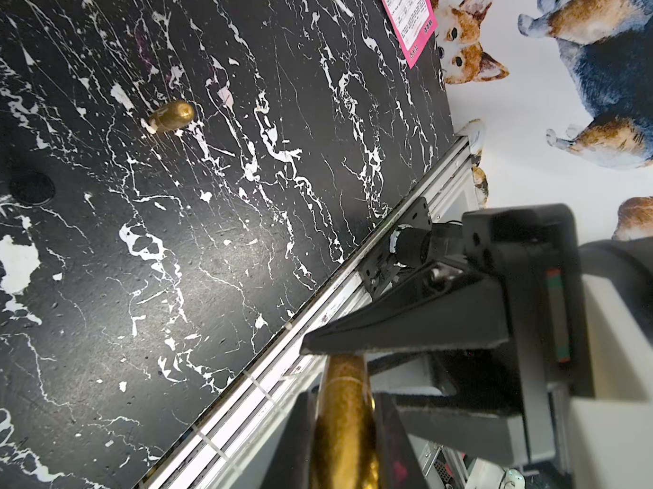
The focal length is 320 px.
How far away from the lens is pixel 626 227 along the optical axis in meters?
0.543

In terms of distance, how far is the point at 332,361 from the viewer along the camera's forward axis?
0.398 feet

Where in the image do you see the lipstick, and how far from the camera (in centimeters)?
(344, 436), 8.6 centimeters

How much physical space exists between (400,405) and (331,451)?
2.13 inches

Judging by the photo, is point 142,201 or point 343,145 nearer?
point 142,201

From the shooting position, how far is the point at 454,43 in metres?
0.575

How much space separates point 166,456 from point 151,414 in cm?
6.3

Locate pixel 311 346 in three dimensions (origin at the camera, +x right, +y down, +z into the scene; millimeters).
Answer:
(-6, 40, 135)

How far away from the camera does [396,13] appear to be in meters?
0.467

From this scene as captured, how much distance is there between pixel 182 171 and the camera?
318 mm

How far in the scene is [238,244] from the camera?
14.39 inches

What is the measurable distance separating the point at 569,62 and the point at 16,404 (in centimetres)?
76.9

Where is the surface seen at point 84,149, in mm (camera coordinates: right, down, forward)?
(-194, -73, 269)

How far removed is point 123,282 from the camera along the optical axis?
0.302 m

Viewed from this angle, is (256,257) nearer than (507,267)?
No

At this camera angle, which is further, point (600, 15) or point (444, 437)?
point (600, 15)

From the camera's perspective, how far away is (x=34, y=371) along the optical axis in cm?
27.3

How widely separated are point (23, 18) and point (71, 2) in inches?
1.32
